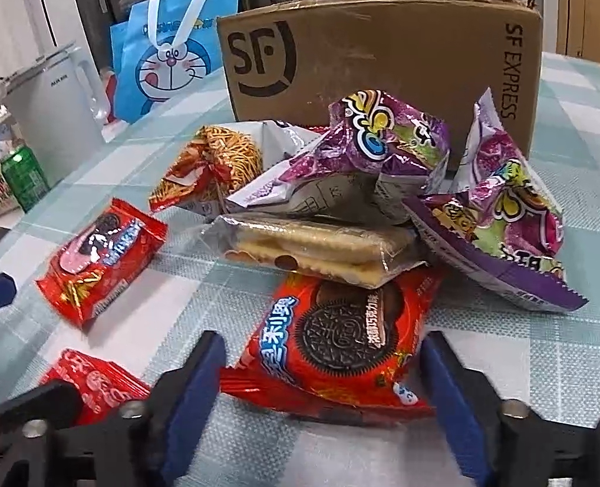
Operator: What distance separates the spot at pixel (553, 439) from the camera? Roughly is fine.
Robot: From the lens, the spot at pixel (553, 439) is about 6 centimeters away.
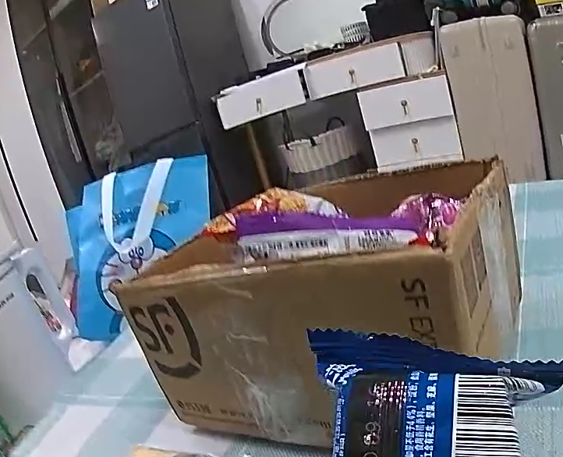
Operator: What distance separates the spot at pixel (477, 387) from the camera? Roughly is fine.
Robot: From the lens, the spot at pixel (477, 387) is about 11 centimeters away.
